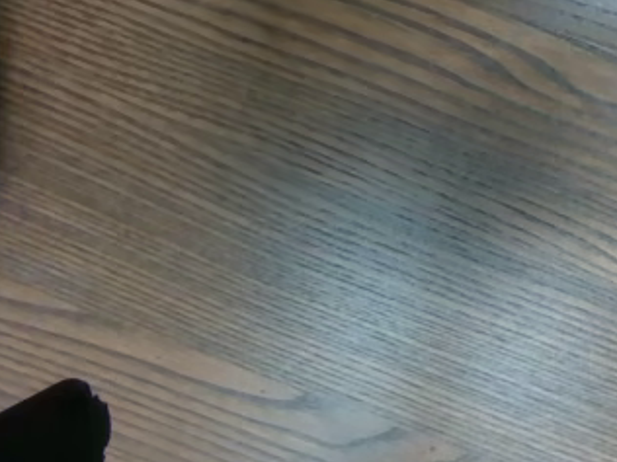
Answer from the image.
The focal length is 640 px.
range to the spot at 473,30 (centimetres): 18
the spot at 385,104 depth (centimetres): 19
the spot at 440,308 distance from lens (centimetres): 22
the spot at 473,30–the spot at 500,236 distance (centimetres): 7
